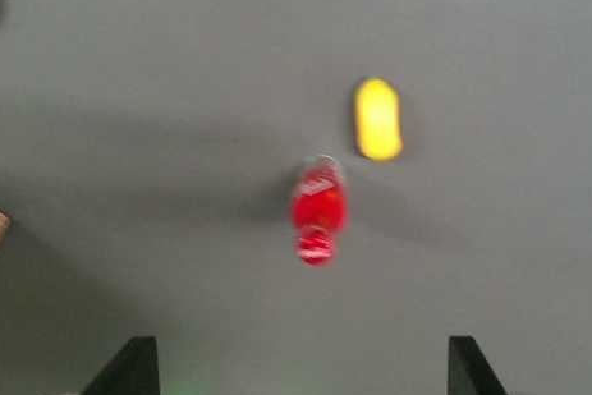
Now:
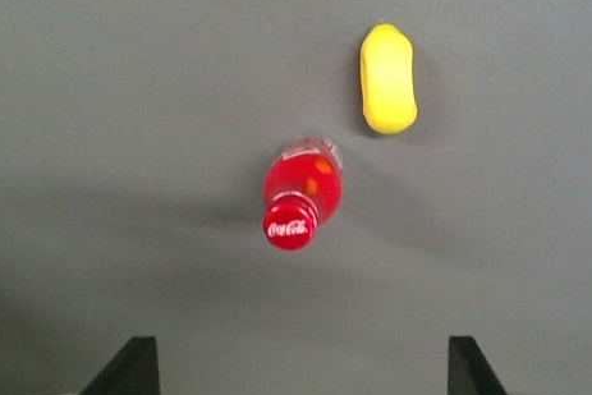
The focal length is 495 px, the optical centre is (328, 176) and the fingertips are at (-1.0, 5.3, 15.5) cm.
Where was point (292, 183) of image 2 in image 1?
[313, 217]
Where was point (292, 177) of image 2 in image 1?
[312, 212]
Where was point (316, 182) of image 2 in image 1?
[329, 213]
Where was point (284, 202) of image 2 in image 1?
[310, 236]
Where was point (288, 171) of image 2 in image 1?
[308, 207]
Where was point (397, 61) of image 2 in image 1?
[384, 109]
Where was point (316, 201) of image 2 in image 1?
[330, 227]
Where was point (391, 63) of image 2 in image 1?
[380, 110]
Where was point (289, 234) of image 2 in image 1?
[315, 257]
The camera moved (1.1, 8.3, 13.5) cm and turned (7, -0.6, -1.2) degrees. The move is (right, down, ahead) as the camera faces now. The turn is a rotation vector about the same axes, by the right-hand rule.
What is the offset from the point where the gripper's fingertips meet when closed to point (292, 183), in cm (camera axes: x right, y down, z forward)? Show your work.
Same point in image 1: (313, 217)
Lens distortion: small
Without the rotation = (313, 217) rotated by (-7, 0.6, 1.2) degrees = (316, 279)
Parallax in y = 279 - 183 = 96 px
Pixels from centre = 279 - 176 = 103 px
Depth = (focal length * move down - pixels from centre * move ahead) / parallax = (495 * 8.3 - 103 * 13.5) / 96 = (4108.5 - 1390.5) / 96 = 2718 / 96 = 28.3 cm
Right of the camera = (x - centre x) * depth / focal length = (292 - 328) * 28.3 / 495 = -2.1 cm
Down from the camera = (y - centre y) * depth / focal length = (183 - 176) * 28.3 / 495 = 0.4 cm
Offset = (right, down, depth) - fingertips = (-2.1, 0.4, 28.3) - (-1.0, 5.3, 15.5) = (-1.1, -4.9, 12.8) cm
Between the fingers? no
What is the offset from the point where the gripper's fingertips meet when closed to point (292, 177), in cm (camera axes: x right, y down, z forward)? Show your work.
Same point in image 1: (312, 212)
Lens distortion: small
Without the rotation = (312, 212) rotated by (-7, 0.6, 1.2) degrees = (316, 273)
Parallax in y = 273 - 177 = 96 px
Pixels from centre = 273 - 176 = 97 px
Depth = (focal length * move down - pixels from centre * move ahead) / parallax = (495 * 8.3 - 97 * 13.5) / 96 = (4108.5 - 1309.5) / 96 = 2799 / 96 = 29.2 cm
Right of the camera = (x - centre x) * depth / focal length = (292 - 328) * 29.2 / 495 = -2.1 cm
Down from the camera = (y - centre y) * depth / focal length = (177 - 176) * 29.2 / 495 = 0.1 cm
Offset = (right, down, depth) - fingertips = (-2.1, 0.1, 29.2) - (-1.0, 5.3, 15.5) = (-1.1, -5.2, 13.7) cm
Between the fingers? no
